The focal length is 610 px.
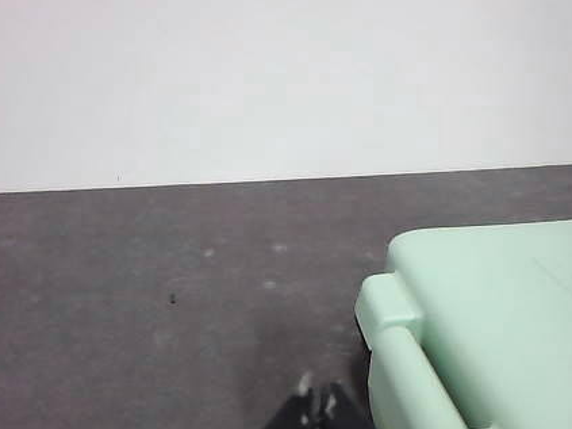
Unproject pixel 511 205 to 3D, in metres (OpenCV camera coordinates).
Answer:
(0.240, -0.010, 0.644)

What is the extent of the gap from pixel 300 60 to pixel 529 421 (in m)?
0.554

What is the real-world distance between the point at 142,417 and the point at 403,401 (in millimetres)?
165

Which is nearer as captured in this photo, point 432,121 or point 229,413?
point 229,413

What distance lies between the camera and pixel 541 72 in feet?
2.428

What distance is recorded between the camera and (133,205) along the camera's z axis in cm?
66.4

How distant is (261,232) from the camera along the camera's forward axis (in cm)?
58.9

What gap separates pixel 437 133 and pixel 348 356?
1.416ft

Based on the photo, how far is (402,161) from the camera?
29.84 inches

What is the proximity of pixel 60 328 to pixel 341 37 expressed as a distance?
43.9 centimetres

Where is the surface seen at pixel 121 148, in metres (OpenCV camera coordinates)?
(-0.184, -0.073, 0.708)

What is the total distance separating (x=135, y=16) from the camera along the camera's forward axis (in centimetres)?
66.2

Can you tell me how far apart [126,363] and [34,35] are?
41.2cm

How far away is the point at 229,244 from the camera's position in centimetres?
56.3

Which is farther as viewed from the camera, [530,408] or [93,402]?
[93,402]

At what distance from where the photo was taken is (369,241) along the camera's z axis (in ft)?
1.849

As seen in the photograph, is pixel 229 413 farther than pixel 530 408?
Yes

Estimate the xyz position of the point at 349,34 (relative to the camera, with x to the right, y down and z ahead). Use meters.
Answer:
(0.071, -0.199, 0.695)

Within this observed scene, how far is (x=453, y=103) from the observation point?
29.15 inches

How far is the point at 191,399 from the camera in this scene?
35.5 centimetres

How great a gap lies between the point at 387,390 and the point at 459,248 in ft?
0.341

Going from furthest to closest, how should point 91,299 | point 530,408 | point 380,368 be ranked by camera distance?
1. point 91,299
2. point 380,368
3. point 530,408

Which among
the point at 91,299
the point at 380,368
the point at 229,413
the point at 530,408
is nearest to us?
the point at 530,408
